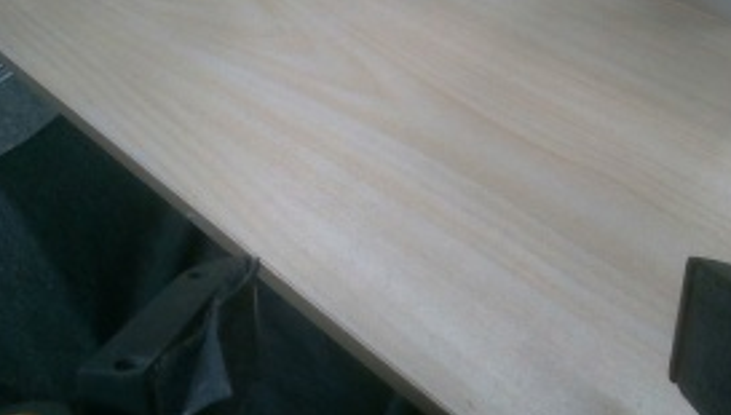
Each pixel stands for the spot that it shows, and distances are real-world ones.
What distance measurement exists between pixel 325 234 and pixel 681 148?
0.098 meters

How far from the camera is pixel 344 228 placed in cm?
15.2

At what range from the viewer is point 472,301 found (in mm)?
134

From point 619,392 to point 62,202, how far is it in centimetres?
27.7

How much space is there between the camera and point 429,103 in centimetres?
17.4

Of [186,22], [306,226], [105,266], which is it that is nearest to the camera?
[306,226]

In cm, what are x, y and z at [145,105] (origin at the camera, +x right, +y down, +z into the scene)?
(-6.8, -3.1, 19.0)

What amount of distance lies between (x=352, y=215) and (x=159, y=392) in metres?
0.093

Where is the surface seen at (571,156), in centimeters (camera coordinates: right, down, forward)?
(5.6, -1.4, 15.5)

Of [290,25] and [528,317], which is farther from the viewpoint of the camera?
[290,25]

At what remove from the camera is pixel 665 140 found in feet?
0.504

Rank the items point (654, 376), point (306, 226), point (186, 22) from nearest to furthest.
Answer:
point (654, 376) → point (306, 226) → point (186, 22)

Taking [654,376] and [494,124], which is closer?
[654,376]

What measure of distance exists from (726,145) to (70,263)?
274 mm

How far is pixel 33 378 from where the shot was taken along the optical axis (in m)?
0.252

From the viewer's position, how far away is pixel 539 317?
12.9 centimetres

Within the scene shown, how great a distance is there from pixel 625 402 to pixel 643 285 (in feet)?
0.096

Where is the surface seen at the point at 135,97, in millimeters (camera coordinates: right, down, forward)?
(-72, -34, 193)

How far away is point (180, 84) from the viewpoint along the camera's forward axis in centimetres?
19.4

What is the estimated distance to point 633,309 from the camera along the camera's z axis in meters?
0.127

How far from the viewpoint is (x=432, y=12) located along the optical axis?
0.198 meters

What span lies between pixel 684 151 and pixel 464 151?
0.059m
